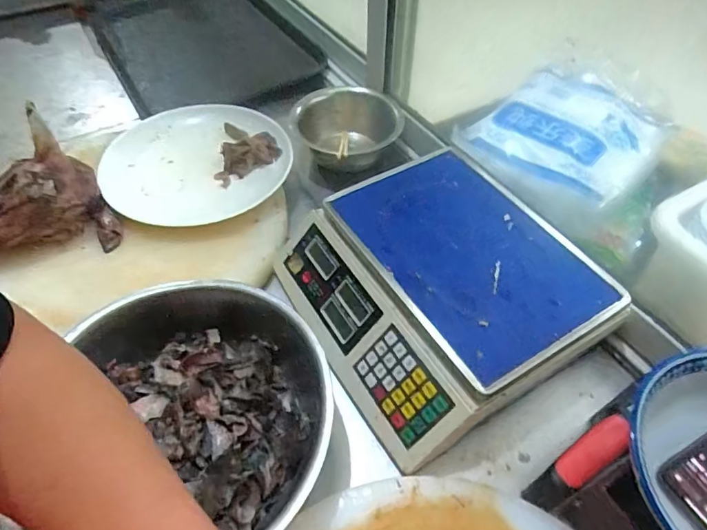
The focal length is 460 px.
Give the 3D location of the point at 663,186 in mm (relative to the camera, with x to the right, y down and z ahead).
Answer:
(525, -134, 788)

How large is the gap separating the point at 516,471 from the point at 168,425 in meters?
0.371

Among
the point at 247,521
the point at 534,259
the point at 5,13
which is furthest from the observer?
the point at 5,13

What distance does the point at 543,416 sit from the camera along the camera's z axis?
1.777 ft

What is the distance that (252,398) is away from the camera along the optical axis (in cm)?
48.2

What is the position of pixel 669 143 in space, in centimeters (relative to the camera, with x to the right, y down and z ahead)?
(57.6, -22.2, 84.8)

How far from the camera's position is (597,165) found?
747 mm

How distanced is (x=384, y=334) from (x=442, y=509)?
18.3 cm

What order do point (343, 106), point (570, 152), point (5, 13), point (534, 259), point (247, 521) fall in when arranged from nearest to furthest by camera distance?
point (247, 521) < point (534, 259) < point (570, 152) < point (343, 106) < point (5, 13)

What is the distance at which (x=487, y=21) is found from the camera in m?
1.025

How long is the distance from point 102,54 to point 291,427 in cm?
92.6

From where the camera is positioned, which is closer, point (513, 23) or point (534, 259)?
point (534, 259)

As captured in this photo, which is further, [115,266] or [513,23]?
[513,23]

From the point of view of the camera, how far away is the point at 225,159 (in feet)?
2.449

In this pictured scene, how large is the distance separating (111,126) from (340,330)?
61.5cm

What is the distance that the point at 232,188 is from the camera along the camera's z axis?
712 mm

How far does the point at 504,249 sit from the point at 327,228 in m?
0.221

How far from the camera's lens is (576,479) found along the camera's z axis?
18.13 inches

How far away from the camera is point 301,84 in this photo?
101.5 cm

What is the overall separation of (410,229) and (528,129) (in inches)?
13.63

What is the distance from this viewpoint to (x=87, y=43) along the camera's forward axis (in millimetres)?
1004

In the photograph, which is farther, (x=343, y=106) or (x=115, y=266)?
(x=343, y=106)

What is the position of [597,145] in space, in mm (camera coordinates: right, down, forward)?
(401, -196, 763)
